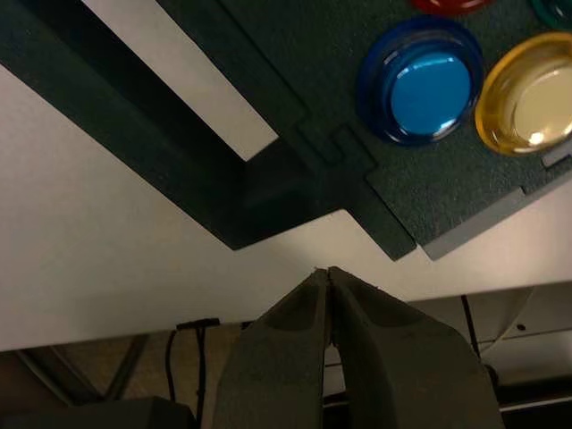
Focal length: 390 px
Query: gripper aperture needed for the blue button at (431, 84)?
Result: 2.1 cm.
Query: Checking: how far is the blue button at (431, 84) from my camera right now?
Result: 9.6 cm.
